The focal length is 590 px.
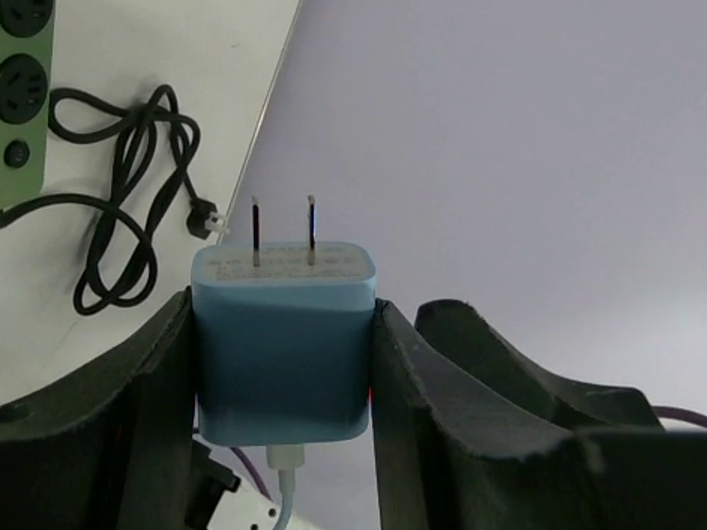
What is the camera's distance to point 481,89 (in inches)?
28.32

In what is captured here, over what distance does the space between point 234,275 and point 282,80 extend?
0.683 metres

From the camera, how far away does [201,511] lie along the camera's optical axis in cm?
46.5

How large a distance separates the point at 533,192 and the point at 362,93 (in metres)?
0.244

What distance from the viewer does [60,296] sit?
43.3cm

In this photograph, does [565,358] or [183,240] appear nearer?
[183,240]

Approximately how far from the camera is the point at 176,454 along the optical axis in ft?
0.364

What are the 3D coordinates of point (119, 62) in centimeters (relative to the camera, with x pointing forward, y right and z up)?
(40.0, -16.6, 14.4)

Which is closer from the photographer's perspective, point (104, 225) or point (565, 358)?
point (104, 225)

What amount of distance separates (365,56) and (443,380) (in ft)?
2.323

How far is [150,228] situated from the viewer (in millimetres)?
456

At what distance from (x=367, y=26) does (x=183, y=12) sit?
1.111 feet

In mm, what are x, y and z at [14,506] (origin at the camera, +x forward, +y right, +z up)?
(52, -31, -22)

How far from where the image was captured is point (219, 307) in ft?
0.406

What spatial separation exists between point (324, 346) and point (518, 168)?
634mm

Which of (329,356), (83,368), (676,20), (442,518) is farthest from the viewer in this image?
(676,20)

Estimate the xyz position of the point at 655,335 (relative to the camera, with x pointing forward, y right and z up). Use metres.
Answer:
(0.701, 0.347, -0.081)

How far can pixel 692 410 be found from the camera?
697mm

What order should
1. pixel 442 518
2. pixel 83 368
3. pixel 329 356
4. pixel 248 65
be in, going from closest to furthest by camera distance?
1. pixel 442 518
2. pixel 83 368
3. pixel 329 356
4. pixel 248 65

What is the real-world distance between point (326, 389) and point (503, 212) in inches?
24.46

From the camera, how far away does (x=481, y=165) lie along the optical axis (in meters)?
0.723

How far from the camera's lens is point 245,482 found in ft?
1.615

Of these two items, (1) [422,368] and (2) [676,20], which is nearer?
(1) [422,368]
